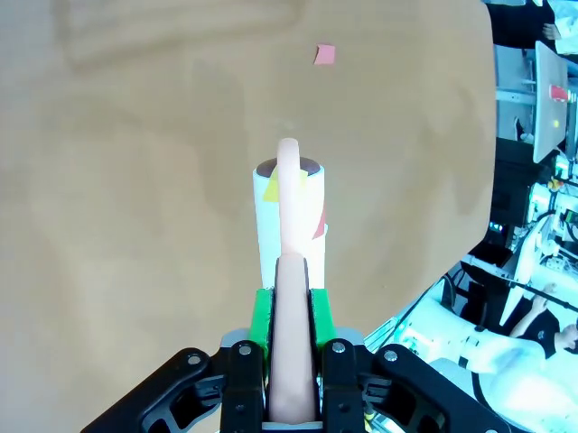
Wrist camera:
Guess how far the spot at pixel x=71, y=277 is from the lens. Round it.
24 cm.
How far do you reckon the spot at pixel x=177, y=94 is from the spot at pixel x=71, y=277? Round it.
~18 cm
How far back from the lens is the spot at pixel x=385, y=32? Round it.
37 cm, roughly.
Depth comparison between the spot at pixel x=317, y=31 and the spot at pixel x=177, y=94: which is farther?
The spot at pixel x=317, y=31 is the farther one.
The spot at pixel x=213, y=389 or the spot at pixel x=126, y=173: which one is farther away from the camera?
It's the spot at pixel x=126, y=173.
What's the length of the vector from the spot at pixel x=385, y=32 to the spot at pixel x=295, y=274? Round it.
Looks like 38 cm.
What's the depth of the spot at pixel x=295, y=274 in this frame? Round it.
I'd estimate 15 cm.
How far is the spot at pixel x=213, y=389 located from the spot at pixel x=317, y=31? Round it.
Best guess: 35 cm.
